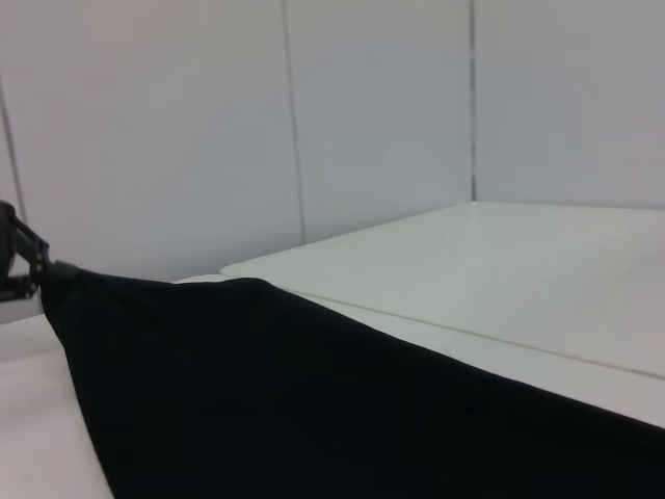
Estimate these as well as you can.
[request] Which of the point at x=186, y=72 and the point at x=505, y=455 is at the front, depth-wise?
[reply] point at x=505, y=455
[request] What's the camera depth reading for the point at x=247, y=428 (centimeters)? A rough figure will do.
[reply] 39
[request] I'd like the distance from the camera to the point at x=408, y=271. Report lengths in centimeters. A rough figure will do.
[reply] 76
